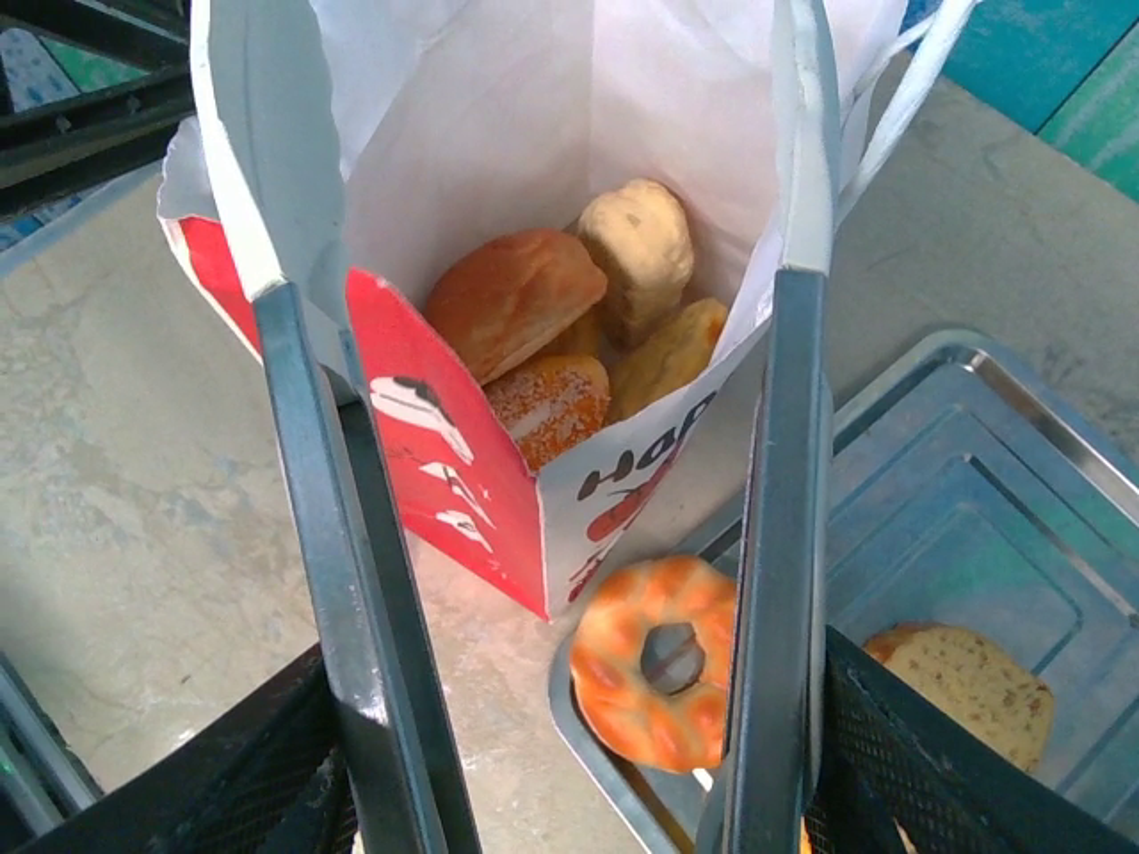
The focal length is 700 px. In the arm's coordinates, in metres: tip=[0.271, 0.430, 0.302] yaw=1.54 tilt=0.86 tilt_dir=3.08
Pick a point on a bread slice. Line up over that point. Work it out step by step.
Bread slice: at (963, 685)
Where the gripper would land: (562, 690)
Offset right in the picture ≈ 0.201 m
Offset up in the picture ≈ 0.002 m
Picture right, in the arm's axes = (cos(yaw), sin(yaw)) = (cos(1.54), sin(1.54)) = (0.031, 1.000)
Picture up, in the arm's axes = (-sin(yaw), cos(yaw)) = (-1.000, 0.031)
Move = offset right × picture right + offset up × picture up = 0.201 × (0.031, 1.000) + 0.002 × (-1.000, 0.031) = (0.004, 0.201) m
Goal = tip + move = (0.271, 0.430) + (0.004, 0.201) = (0.275, 0.631) m
Distance to move = √(0.004² + 0.201²) = 0.201 m
Lined up already (within 0.02 m)? 0.201 ≥ 0.02, so no
